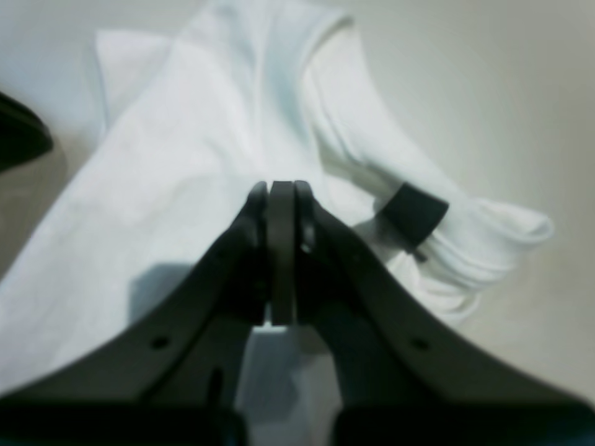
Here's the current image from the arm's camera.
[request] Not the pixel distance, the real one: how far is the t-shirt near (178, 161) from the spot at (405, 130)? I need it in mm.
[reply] 108
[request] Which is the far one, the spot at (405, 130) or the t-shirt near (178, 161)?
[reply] spot at (405, 130)
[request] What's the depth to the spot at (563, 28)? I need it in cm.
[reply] 18.0
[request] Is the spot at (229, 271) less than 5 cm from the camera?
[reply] no
